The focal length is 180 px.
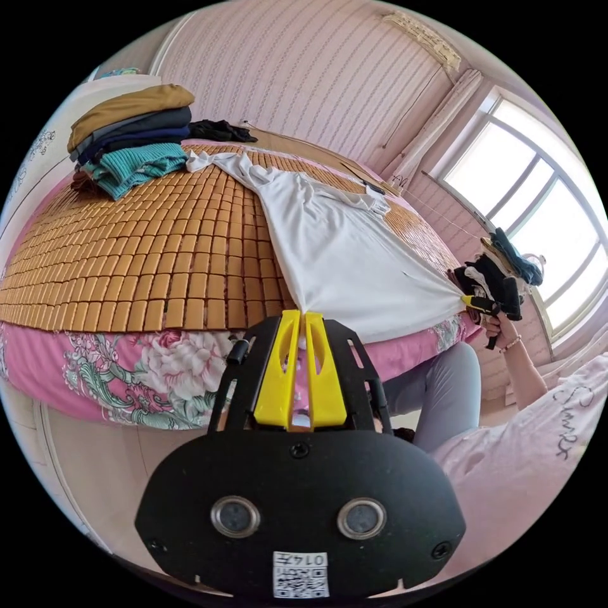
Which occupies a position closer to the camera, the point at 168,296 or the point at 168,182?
the point at 168,296

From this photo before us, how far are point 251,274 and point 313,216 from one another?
219mm

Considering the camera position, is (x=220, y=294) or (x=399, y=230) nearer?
(x=220, y=294)

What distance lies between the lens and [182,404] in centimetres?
16.1

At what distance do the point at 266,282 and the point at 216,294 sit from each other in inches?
3.20

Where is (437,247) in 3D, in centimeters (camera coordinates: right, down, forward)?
(86.4, -40.8, 93.6)

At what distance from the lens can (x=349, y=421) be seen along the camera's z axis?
61 mm

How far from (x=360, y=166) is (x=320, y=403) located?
223.6 centimetres

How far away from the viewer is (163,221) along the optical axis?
9.76 inches

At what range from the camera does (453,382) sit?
43.3 centimetres

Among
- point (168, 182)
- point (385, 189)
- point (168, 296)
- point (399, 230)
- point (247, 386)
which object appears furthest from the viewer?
point (385, 189)

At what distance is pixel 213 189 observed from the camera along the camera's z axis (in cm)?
35.5

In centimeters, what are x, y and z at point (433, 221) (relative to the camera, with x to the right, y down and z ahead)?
(151.3, -104.7, 163.9)

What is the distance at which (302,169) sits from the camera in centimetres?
70.0

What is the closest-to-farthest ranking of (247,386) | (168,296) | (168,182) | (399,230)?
1. (247,386)
2. (168,296)
3. (168,182)
4. (399,230)

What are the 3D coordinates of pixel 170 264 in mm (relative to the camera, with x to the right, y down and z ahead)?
(-204, -69, 218)

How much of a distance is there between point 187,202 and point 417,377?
89.6 cm

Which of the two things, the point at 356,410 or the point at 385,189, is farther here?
the point at 385,189

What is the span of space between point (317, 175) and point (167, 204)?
711mm

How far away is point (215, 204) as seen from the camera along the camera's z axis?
0.32m

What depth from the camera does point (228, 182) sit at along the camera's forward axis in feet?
1.29

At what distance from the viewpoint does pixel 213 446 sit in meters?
0.04

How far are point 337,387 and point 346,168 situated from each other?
5.391 feet
